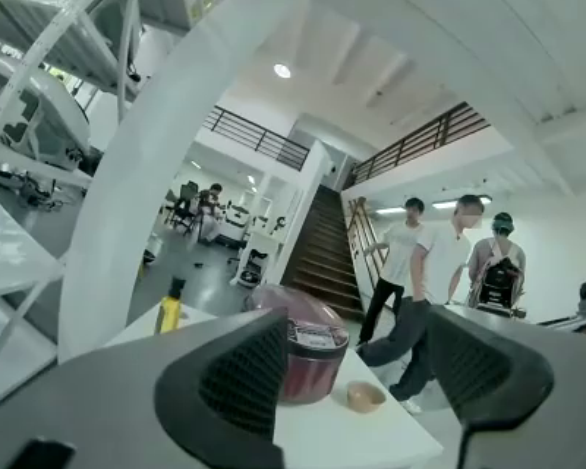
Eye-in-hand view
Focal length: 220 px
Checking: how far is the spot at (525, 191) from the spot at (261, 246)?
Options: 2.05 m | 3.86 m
3.86 m
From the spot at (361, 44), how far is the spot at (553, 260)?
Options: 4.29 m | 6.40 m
6.40 m
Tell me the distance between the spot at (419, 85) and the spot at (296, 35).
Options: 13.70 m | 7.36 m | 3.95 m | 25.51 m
3.95 m
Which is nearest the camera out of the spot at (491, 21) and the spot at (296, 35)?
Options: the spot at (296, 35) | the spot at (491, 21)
the spot at (491, 21)
